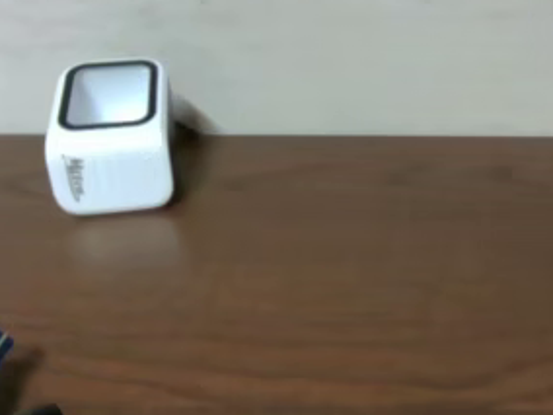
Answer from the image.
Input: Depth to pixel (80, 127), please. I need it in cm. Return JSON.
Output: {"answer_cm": 49.0}
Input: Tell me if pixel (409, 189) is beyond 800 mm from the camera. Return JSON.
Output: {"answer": false}
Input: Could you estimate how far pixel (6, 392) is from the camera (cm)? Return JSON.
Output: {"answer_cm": 35.2}
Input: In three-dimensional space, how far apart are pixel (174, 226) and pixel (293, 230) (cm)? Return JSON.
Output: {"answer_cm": 9.0}
